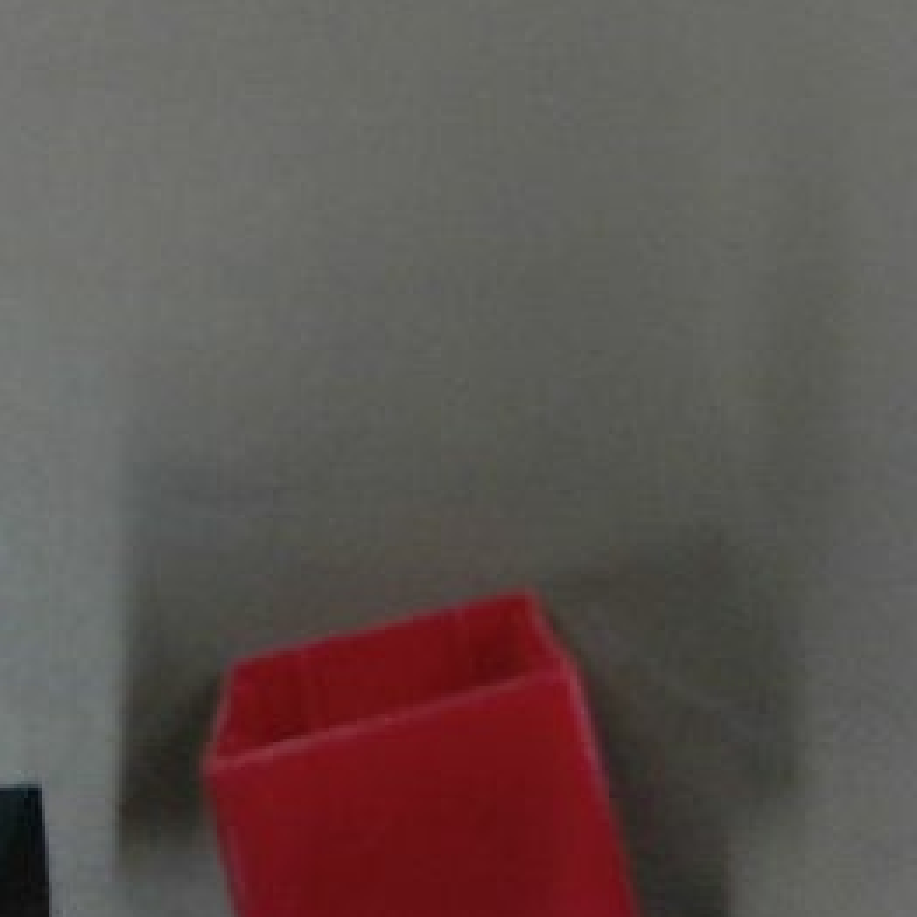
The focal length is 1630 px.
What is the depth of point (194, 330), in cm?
16.0
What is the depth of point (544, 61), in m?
0.16
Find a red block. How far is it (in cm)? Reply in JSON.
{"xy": [404, 771], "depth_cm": 12.8}
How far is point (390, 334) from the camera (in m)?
0.16
